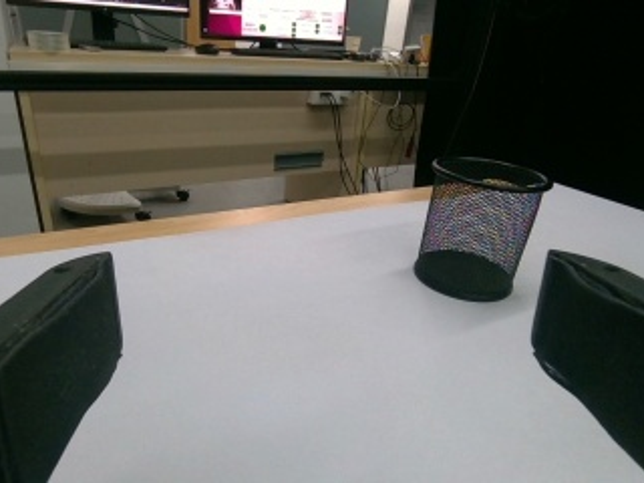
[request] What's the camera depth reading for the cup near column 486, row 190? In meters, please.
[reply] 0.316 metres
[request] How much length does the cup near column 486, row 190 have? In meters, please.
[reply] 0.123 metres
